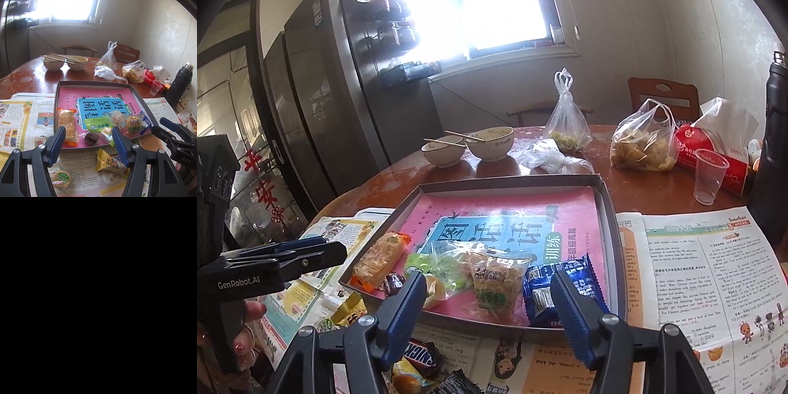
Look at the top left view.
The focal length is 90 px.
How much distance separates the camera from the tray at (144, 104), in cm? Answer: 32.4
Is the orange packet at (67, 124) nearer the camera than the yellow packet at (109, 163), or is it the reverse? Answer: yellow packet
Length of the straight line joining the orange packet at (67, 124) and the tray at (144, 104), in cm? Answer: 28.1
